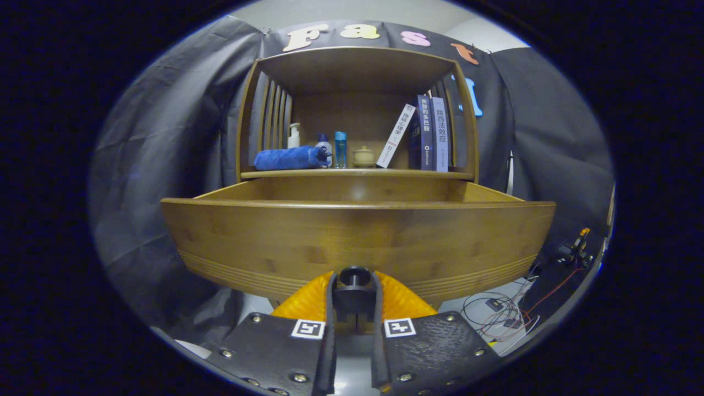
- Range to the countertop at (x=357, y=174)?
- 0.347 m
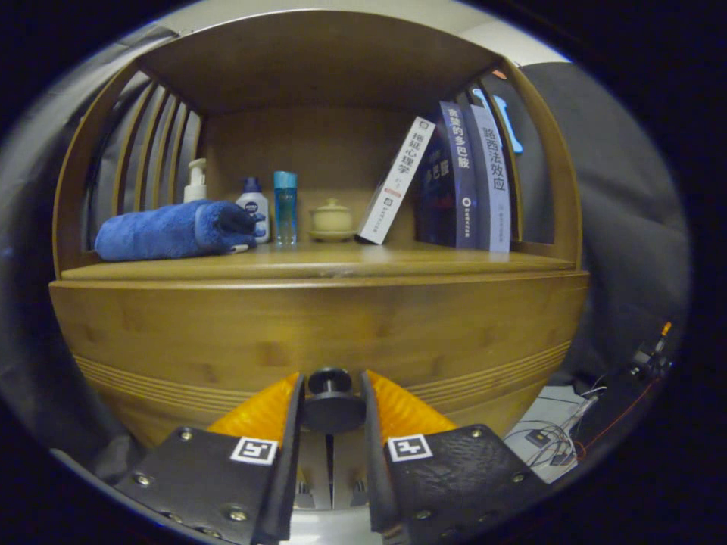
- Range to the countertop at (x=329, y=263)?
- 0.153 m
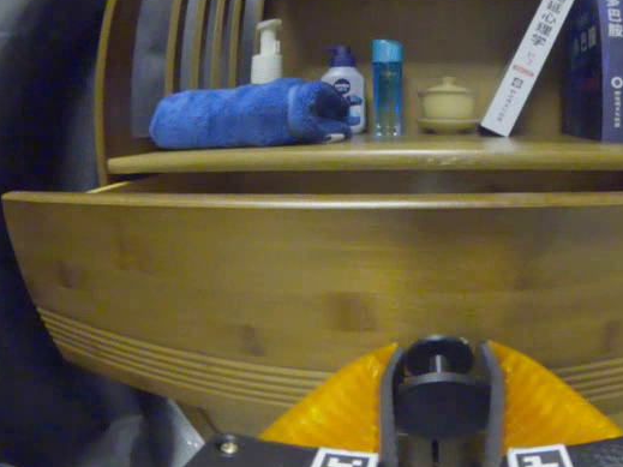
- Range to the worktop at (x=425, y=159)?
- 0.228 m
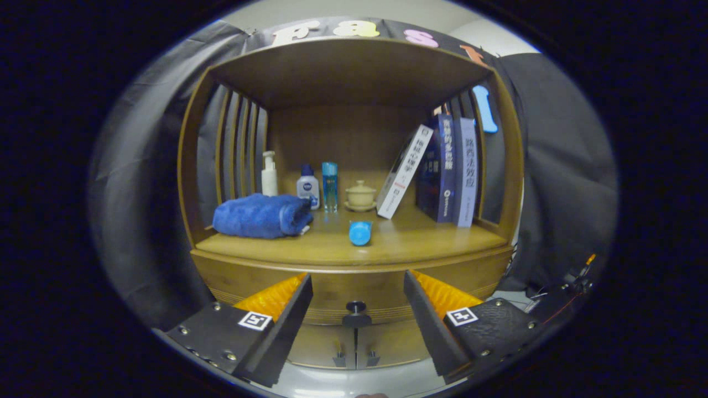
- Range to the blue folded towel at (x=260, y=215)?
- 0.255 m
